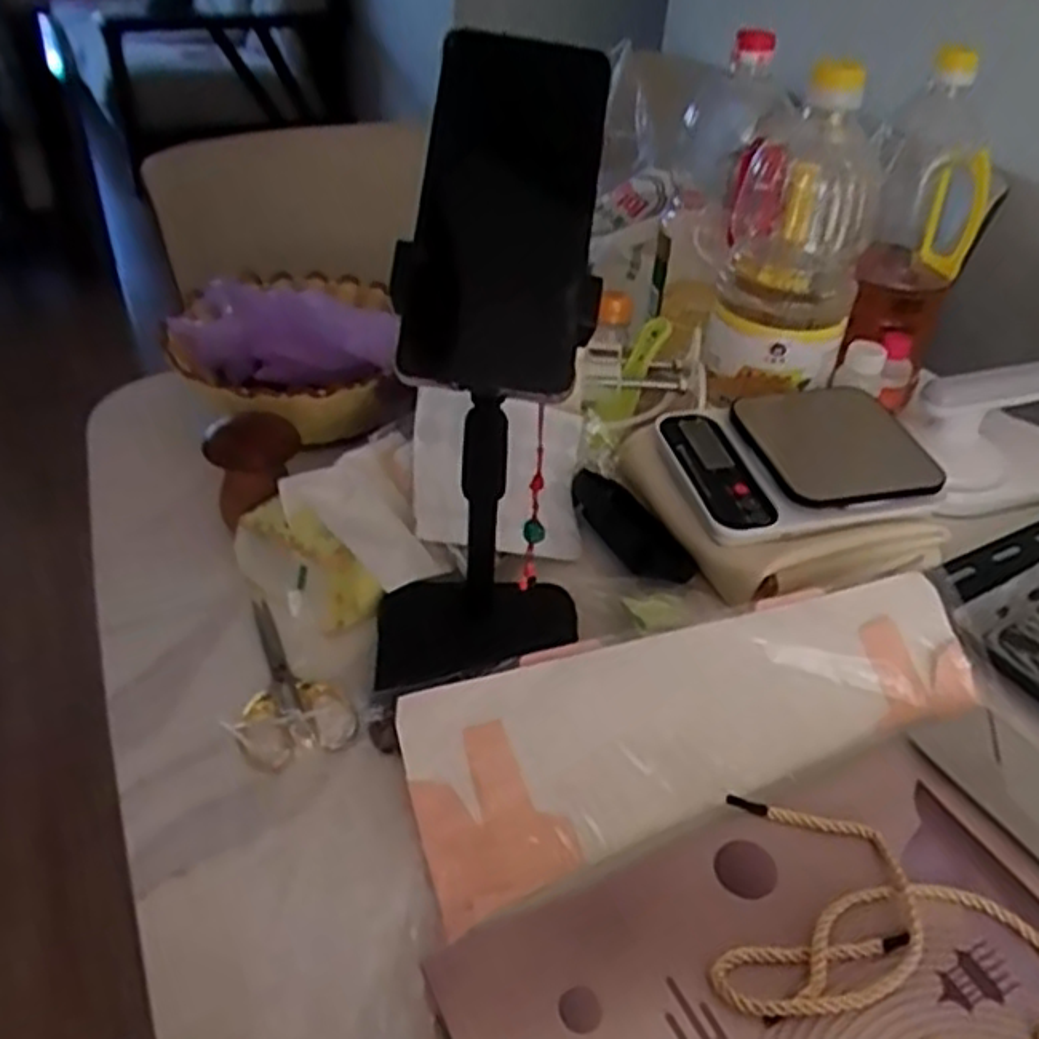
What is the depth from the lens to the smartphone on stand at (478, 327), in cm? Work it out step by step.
Edges: (509, 34), (478, 676)
Actual size across the line of sight ≈ 33.4 cm
Apparent size = sqrt((509 - 478)^2 + (676 - 34)^2) = 643 px
Focal length ≈ 900 px
Distance = focal length * actual size / apparent size = 900 * 33.4 / 643 = 46.7 cm
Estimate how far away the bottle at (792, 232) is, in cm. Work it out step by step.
Edges: (831, 58), (767, 392)
Actual size across the line of sight ≈ 26.8 cm
Apparent size = sqrt((831 - 767)^2 + (392 - 58)^2) = 340 px
Distance = focal length * actual size / apparent size = 900 * 26.8 / 340 = 70.9 cm
